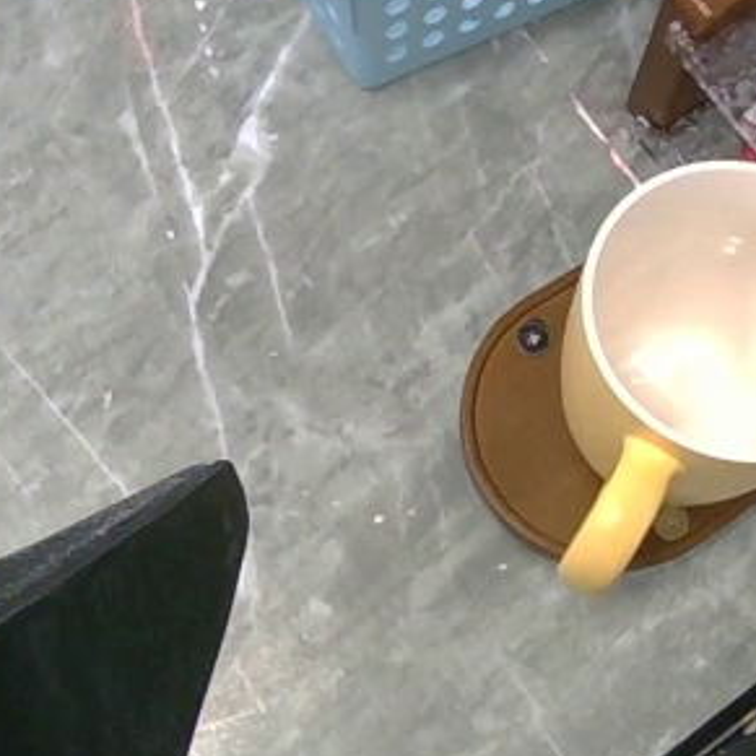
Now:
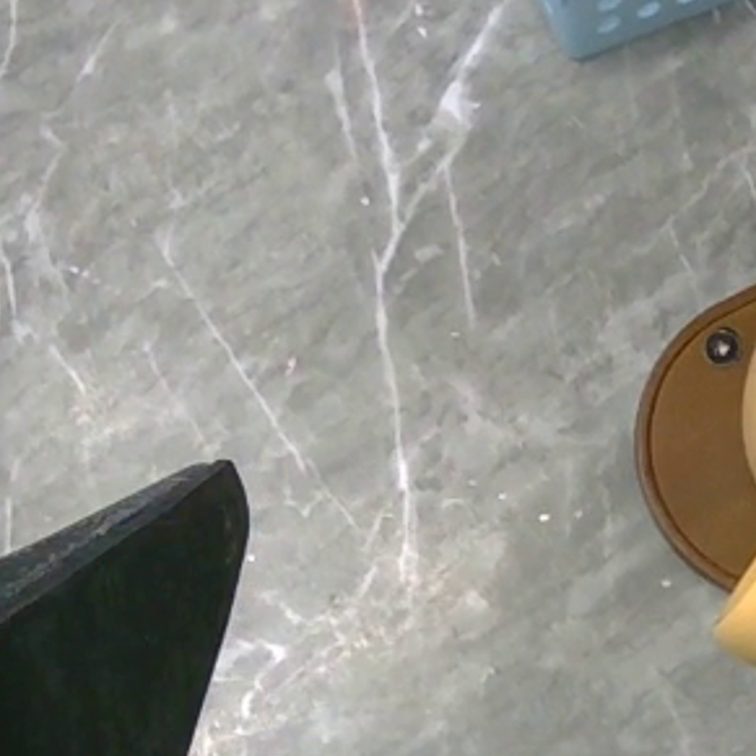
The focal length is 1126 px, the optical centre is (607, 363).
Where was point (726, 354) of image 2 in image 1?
[537, 343]
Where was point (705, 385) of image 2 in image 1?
[522, 373]
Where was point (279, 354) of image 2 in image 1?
[94, 389]
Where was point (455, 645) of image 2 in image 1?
[303, 652]
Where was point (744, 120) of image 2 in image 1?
[531, 137]
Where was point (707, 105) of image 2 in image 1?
[496, 125]
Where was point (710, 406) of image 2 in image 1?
[528, 391]
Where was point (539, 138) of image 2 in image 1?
[338, 164]
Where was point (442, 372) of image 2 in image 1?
[264, 391]
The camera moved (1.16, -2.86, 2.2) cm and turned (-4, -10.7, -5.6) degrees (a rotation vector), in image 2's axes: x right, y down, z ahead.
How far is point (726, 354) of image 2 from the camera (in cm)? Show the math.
Match in image 1: (537, 343)
Lens distortion: small
With the camera's turn undone = (537, 343) rotated by (4, 10.7, 5.6) degrees = (754, 267)
Shift in y = 267 − 354 = -87 px
Pixels from centre = 267 − 363 = -96 px
Depth = (focal length × move down − pixels from centre × move ahead) ÷ shift = (1126 × (-2.86) − (-96) × 2.2) ÷ (-87) = (-3220.36 − (-211.2)) ÷ (-87) = -3009.16 ÷ (-87) = 34.6 cm
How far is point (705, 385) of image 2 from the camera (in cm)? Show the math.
Match in image 1: (522, 373)
Lens distortion: small
With the camera's turn undone = (522, 373) rotated by (4, 10.7, 5.6) degrees = (736, 296)
Shift in y = 296 − 385 = -89 px
Pixels from centre = 296 − 363 = -67 px
Depth = (focal length × move down − pixels from centre × move ahead) ÷ shift = (1126 × (-2.86) − (-67) × 2.2) ÷ (-89) = (-3220.36 − (-147.4)) ÷ (-89) = -3072.96 ÷ (-89) = 34.5 cm
